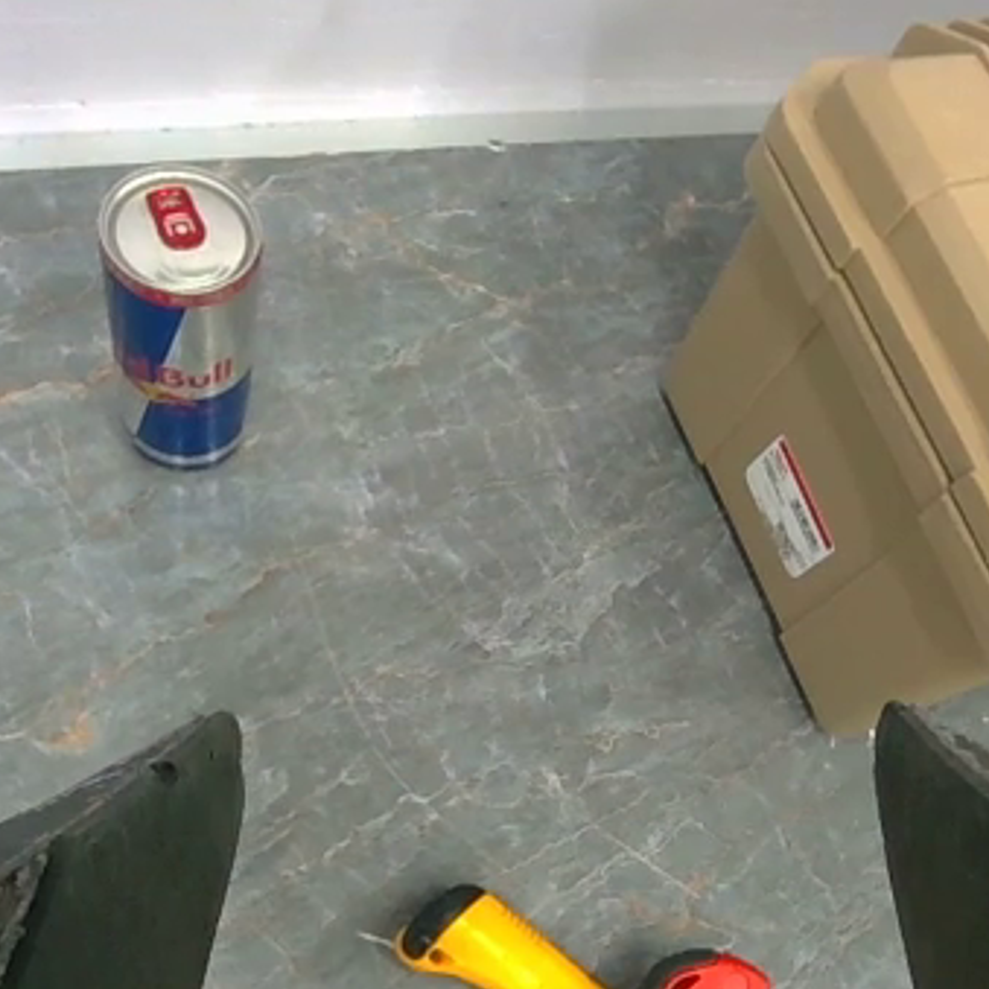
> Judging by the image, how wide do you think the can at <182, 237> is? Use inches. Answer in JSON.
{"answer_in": 1.9}
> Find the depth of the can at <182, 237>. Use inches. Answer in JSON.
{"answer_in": 14.9}
